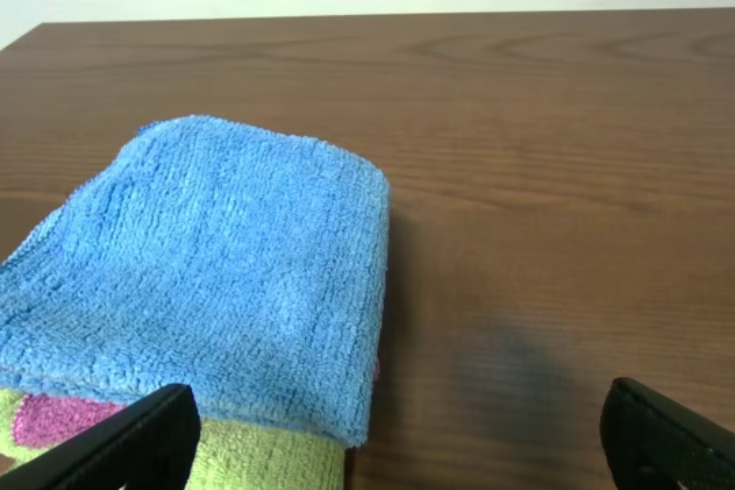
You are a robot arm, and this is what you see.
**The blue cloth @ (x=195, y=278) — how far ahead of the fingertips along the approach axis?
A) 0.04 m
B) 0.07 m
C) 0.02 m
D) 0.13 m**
B)

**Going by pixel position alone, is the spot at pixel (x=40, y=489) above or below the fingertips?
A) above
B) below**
B)

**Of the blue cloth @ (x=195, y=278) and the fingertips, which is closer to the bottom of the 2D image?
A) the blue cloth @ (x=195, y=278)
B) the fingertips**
B)

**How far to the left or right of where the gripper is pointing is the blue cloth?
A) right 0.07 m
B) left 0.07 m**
B)

